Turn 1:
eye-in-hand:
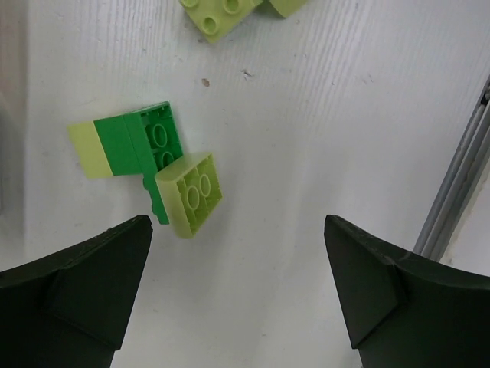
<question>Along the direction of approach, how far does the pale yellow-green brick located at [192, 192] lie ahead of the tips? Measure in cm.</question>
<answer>1.6 cm.</answer>
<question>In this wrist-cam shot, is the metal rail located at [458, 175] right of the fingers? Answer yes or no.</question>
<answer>Yes.</answer>
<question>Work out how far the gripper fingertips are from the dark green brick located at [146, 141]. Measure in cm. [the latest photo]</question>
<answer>6.0 cm.</answer>
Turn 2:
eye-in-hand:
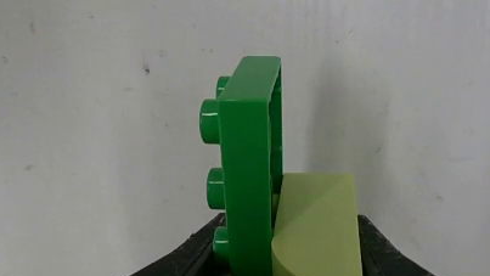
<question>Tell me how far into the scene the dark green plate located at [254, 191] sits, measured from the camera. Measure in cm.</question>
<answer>9.8 cm.</answer>
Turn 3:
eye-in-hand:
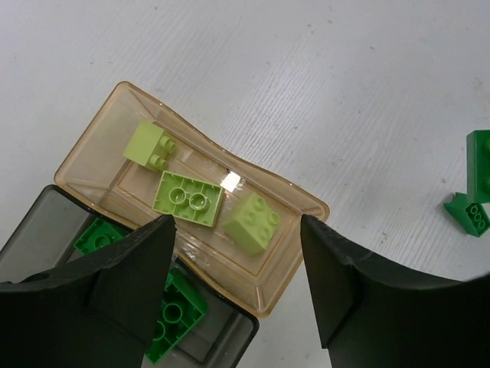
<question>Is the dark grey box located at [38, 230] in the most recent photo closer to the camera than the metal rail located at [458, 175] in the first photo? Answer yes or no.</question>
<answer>Yes.</answer>
